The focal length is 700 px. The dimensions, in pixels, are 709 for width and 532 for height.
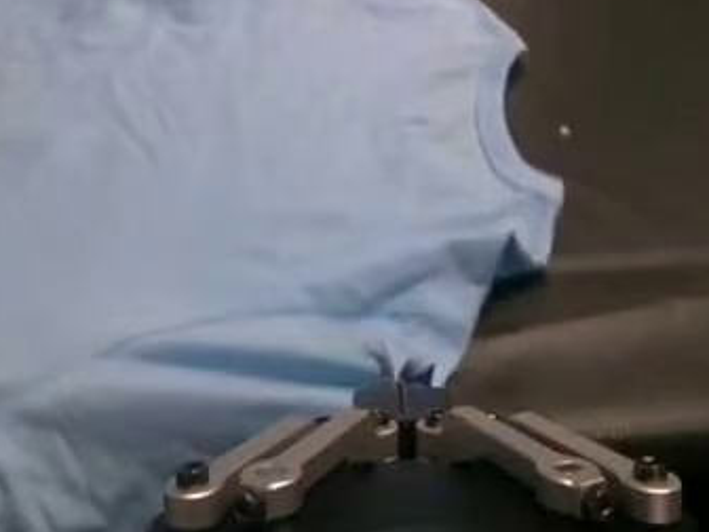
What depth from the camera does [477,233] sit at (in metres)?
0.322

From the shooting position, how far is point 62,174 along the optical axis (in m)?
0.382

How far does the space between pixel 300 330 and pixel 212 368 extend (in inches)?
1.48

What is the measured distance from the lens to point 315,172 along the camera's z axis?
37.6cm

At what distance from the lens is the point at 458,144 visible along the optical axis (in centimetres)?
38.5

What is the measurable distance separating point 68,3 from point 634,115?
424 millimetres

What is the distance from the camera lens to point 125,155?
0.393 metres

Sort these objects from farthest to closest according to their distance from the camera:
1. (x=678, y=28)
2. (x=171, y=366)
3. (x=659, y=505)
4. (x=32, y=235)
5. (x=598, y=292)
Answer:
(x=678, y=28) → (x=32, y=235) → (x=598, y=292) → (x=171, y=366) → (x=659, y=505)

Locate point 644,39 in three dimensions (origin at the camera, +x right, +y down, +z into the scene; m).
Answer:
(0.196, -0.153, 0.456)

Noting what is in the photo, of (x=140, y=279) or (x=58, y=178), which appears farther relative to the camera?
(x=58, y=178)

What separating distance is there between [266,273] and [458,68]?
0.205m

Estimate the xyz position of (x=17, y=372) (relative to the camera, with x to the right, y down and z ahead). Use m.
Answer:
(-0.136, 0.043, 0.284)

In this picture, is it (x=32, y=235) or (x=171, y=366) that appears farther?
(x=32, y=235)

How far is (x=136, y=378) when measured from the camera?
262 mm

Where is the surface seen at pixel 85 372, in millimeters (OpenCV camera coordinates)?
(-103, 40, 268)

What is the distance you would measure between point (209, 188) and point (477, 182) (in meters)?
0.142

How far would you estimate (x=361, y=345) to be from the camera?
281 millimetres

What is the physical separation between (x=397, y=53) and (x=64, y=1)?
0.276 m

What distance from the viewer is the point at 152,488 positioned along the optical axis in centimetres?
25.5

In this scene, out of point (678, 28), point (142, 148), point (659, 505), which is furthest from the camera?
point (678, 28)

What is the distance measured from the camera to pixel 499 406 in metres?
0.271

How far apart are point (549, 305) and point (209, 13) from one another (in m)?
0.345

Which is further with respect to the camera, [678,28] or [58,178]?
[678,28]
